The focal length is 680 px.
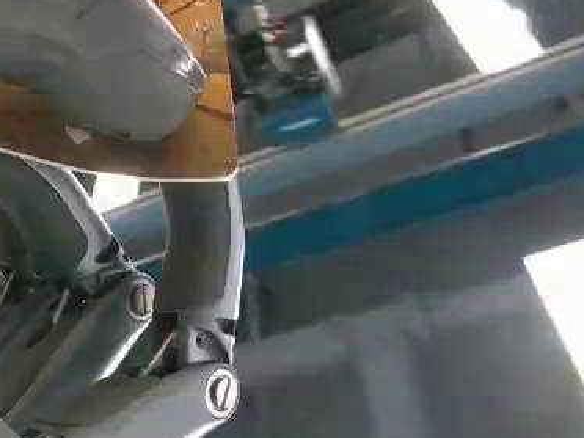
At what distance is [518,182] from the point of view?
2.312 metres

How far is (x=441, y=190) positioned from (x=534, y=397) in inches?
27.67

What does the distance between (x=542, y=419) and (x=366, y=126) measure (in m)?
1.144

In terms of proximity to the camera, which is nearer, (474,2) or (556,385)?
(556,385)

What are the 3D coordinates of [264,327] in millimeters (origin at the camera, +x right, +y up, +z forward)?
(-108, -399, 2497)

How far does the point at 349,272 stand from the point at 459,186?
476 millimetres

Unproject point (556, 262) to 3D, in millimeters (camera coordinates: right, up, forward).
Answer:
(673, -118, 1895)

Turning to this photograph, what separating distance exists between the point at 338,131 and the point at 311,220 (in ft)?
1.216

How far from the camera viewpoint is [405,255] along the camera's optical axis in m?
2.455

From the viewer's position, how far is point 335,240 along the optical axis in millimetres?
2469

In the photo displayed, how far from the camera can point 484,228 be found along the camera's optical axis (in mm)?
2408

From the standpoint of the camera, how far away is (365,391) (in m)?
2.219

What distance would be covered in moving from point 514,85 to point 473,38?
1.293ft

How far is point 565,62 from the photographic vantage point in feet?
7.916

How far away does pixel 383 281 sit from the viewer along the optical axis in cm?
242.5

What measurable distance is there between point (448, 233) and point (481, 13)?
962 mm

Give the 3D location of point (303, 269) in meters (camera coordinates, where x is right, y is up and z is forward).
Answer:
(0.034, -0.191, 2.587)

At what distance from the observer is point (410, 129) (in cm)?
256.5

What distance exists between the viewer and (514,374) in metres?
2.087
